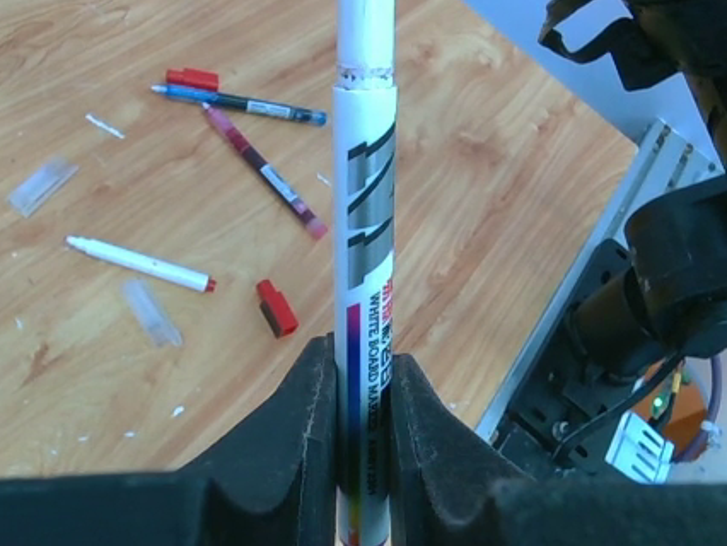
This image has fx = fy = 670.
[request] Say which is more distant from the camera: the point at [478, 401] or the point at [313, 514].
Options: the point at [478, 401] | the point at [313, 514]
[reply] the point at [478, 401]
[request] What depth does the camera see the point at [241, 335] at?
Options: 62.5cm | 171.5cm | 103.5cm | 37.7cm
[reply] 37.7cm
[request] Between the point at [200, 238] and the point at [364, 273], which is at greater depth?
Options: the point at [200, 238] | the point at [364, 273]
[reply] the point at [200, 238]
